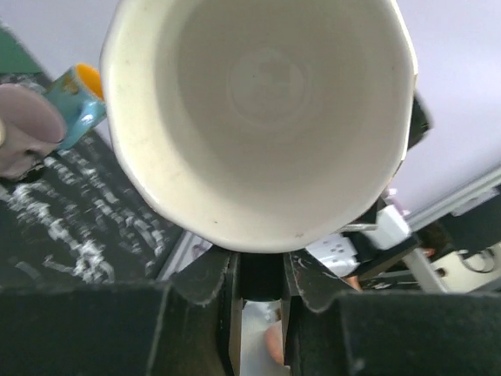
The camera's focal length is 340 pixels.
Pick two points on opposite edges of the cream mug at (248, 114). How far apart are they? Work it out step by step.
Real size ≈ 7.9 cm
Endpoints: (108, 114), (410, 114)
Size in the image = 410 − 108 = 302 px
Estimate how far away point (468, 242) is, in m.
0.880
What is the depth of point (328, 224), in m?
0.096
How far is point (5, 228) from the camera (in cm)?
39.0
